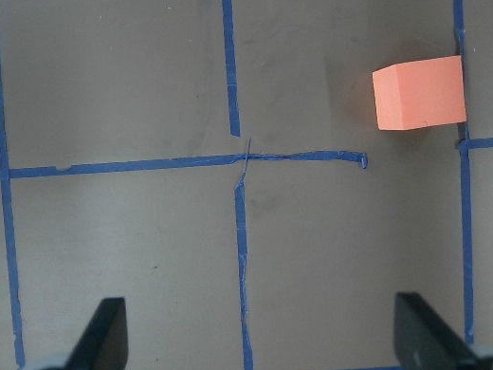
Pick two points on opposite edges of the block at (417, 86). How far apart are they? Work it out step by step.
True span ≈ 5.9 cm
Edges: (415, 62), (423, 127)
Span in pixels = √((423 - 415)² + (127 - 62)²) = 65 px
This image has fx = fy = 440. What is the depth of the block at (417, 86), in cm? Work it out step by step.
Distance from the camera = focal length · true span / span in pixels = 440 · 5.9 / 65 = 39.9 cm
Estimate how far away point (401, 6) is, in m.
0.449
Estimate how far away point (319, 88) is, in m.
0.454
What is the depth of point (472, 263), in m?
0.463
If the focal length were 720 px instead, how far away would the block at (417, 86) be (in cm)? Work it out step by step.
Distance from the camera = focal length · true span / span in pixels = 720 · 5.9 / 65 = 65.4 cm
